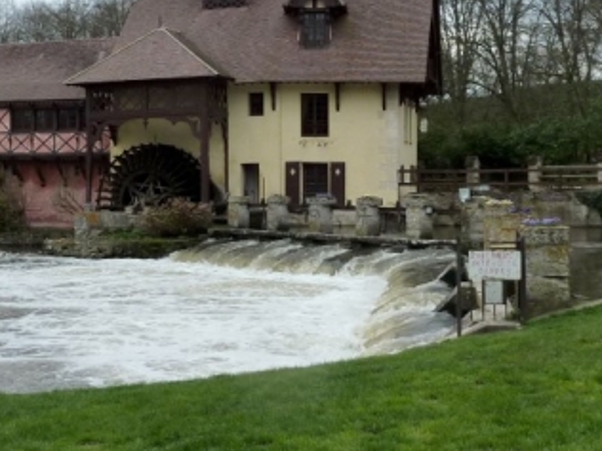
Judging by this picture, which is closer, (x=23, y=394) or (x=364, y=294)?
(x=23, y=394)

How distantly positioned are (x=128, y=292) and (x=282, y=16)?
1487 centimetres

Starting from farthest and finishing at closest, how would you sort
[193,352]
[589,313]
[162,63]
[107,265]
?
[162,63] > [107,265] > [193,352] > [589,313]

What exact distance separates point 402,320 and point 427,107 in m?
28.6

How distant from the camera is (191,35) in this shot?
31642 mm

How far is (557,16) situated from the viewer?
1563 inches

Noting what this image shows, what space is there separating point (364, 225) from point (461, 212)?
9.25 feet

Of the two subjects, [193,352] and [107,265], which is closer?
[193,352]

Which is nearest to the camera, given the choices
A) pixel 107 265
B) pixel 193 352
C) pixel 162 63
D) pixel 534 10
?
pixel 193 352

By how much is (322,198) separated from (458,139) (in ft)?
38.6

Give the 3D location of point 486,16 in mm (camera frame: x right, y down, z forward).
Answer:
(7637, -8697, 40511)

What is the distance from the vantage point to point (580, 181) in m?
32.1

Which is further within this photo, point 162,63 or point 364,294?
point 162,63

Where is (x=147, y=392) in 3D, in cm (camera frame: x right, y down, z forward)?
(-124, 134, 785)

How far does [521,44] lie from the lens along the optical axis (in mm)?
41219

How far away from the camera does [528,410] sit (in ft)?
19.8

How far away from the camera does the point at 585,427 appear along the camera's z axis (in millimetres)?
5585

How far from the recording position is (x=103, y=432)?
6.34 m

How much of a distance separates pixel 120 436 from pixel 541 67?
120ft

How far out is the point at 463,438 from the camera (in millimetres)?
5554

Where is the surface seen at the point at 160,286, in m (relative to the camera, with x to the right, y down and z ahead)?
(-2.83, 1.22, 19.54)

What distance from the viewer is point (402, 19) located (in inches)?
1174

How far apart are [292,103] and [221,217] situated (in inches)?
168
